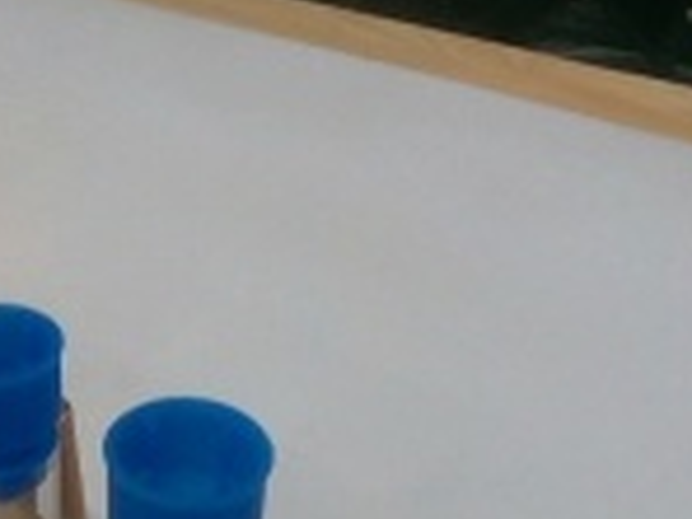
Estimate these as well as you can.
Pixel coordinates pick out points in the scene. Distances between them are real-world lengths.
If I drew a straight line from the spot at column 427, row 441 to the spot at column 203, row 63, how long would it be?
about 0.27 m
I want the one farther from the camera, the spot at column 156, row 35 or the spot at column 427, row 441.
the spot at column 156, row 35
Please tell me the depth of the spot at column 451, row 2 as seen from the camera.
about 1.92 m
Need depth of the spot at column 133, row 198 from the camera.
about 0.39 m
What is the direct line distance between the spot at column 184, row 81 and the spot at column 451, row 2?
about 1.51 m
